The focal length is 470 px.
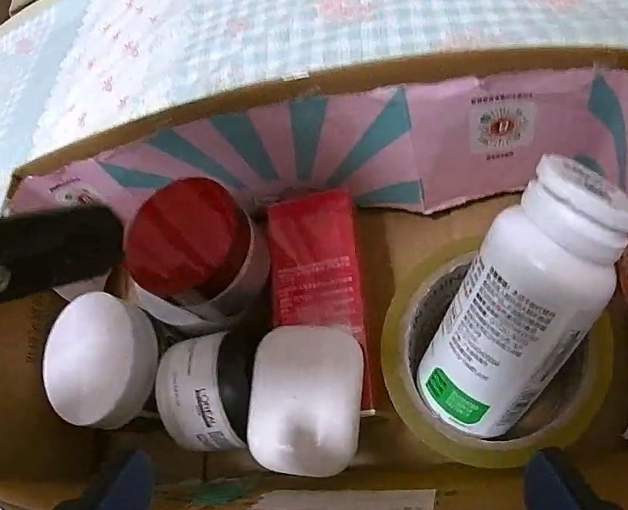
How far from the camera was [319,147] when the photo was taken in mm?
203

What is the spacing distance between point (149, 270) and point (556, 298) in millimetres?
147

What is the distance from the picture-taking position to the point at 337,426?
160 millimetres

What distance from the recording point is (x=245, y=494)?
167 mm

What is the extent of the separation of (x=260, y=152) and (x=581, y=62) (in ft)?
0.461

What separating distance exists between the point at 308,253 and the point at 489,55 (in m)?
0.111

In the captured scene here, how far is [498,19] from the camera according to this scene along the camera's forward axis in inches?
10.94

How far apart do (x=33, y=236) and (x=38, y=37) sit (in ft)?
1.979

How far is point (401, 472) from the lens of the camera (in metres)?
0.181

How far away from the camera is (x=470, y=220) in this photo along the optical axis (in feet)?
0.729

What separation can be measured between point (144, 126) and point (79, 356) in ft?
0.368

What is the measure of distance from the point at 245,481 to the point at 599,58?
0.752 ft

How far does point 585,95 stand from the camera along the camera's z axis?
0.515 ft

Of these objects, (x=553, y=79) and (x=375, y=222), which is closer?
(x=553, y=79)

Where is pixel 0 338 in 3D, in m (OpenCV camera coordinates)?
(-0.161, 0.037, 0.199)

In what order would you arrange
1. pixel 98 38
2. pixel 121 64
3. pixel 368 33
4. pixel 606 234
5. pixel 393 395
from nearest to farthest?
pixel 606 234 → pixel 393 395 → pixel 368 33 → pixel 121 64 → pixel 98 38

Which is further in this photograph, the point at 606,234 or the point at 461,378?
the point at 461,378

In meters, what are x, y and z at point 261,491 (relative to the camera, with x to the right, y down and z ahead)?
(-0.022, 0.094, 0.170)

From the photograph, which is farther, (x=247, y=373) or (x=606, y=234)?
(x=247, y=373)

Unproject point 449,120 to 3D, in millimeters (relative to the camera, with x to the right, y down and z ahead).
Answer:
(53, -54, 176)

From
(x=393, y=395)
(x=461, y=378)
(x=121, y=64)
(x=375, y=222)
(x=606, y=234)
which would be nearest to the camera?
(x=606, y=234)

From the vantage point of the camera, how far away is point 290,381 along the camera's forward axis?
0.555 ft

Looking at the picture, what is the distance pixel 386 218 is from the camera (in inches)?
9.34
